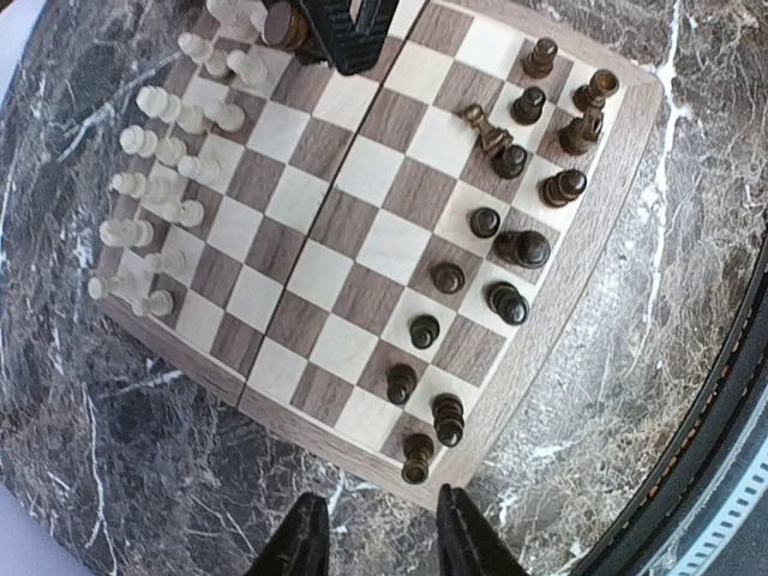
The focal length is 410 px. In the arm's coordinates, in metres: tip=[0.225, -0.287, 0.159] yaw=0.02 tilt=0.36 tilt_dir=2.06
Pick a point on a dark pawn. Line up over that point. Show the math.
Dark pawn: at (447, 405)
Where the gripper would land: (420, 369)
Error right in the picture: about 0.015 m
Error up in the picture: about -0.014 m
Picture right, in the arm's axes = (cos(yaw), sin(yaw)) = (cos(0.02), sin(0.02)) = (1.000, 0.020)
Picture up, in the arm's axes = (-sin(yaw), cos(yaw)) = (-0.020, 1.000)
Move = error right * picture right + error up * picture up = 0.015 * (1.000, 0.020) + (-0.014) * (-0.020, 1.000) = (0.015, -0.014) m
New position = tip + move = (0.225, -0.287) + (0.015, -0.014) = (0.240, -0.301) m
Length of the move = sqrt(0.015^2 + (-0.014)^2) = 0.021 m
Lined up before the move (within 0.02 m)? 0.021 >= 0.02, so no
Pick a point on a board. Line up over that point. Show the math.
Board: at (353, 179)
Where the gripper would land: (420, 369)
Error right in the picture: about -0.034 m
Error up in the picture: about 0.101 m
Picture right, in the arm's axes = (cos(yaw), sin(yaw)) = (cos(0.02), sin(0.02)) = (1.000, 0.020)
Picture up, in the arm's axes = (-sin(yaw), cos(yaw)) = (-0.020, 1.000)
Move = error right * picture right + error up * picture up = -0.034 * (1.000, 0.020) + 0.101 * (-0.020, 1.000) = (-0.036, 0.100) m
New position = tip + move = (0.225, -0.287) + (-0.036, 0.100) = (0.189, -0.187) m
Length of the move = sqrt((-0.036)^2 + 0.100^2) = 0.106 m
Lined up before the move (within 0.02 m)? 0.106 >= 0.02, so no
